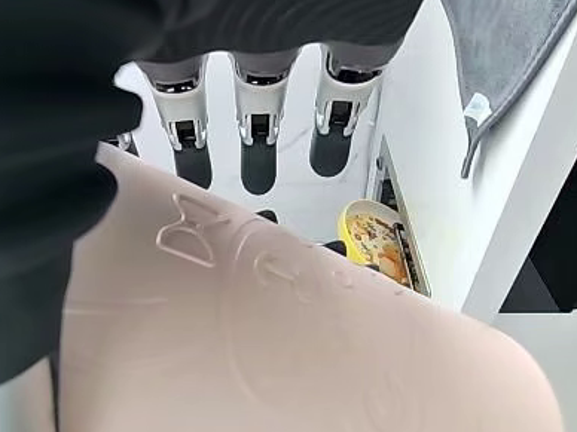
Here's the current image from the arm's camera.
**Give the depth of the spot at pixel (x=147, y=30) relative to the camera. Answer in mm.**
About 60 millimeters from the camera.

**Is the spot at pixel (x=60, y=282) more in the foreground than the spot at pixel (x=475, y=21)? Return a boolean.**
True

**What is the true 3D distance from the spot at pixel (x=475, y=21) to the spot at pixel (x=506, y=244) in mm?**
167 millimeters or so.

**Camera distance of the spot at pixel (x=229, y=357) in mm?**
I'd say 95 millimeters.

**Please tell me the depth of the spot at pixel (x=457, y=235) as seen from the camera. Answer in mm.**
About 445 millimeters from the camera.

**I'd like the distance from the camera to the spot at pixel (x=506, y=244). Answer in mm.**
Estimated at 385 millimeters.

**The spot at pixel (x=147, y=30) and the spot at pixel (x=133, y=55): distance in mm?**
Around 4 millimeters, point to point.

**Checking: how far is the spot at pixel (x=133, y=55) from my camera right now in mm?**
The spot at pixel (x=133, y=55) sits about 61 millimeters away.

